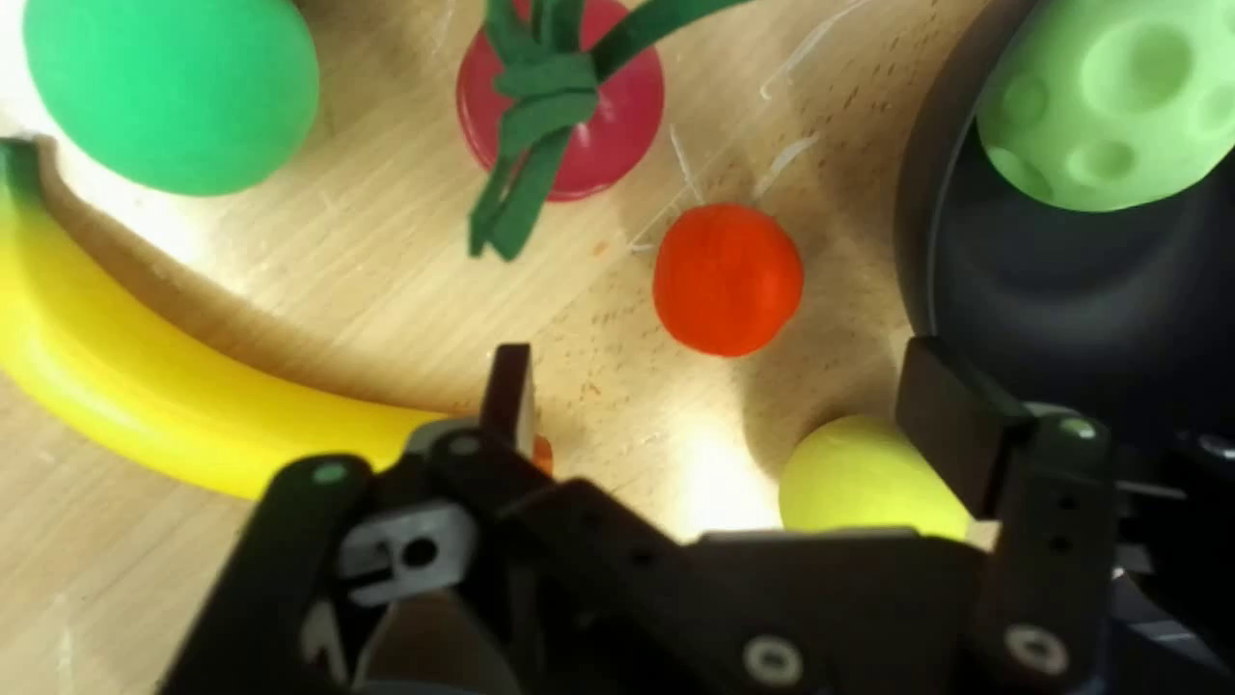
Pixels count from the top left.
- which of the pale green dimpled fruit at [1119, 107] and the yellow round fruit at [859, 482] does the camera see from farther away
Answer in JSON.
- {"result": "yellow round fruit"}
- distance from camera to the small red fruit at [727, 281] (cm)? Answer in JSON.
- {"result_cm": 17.5}
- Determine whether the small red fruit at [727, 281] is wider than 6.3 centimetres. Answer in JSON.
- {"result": false}
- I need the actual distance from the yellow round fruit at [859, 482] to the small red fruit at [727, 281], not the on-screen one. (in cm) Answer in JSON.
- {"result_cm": 8.6}
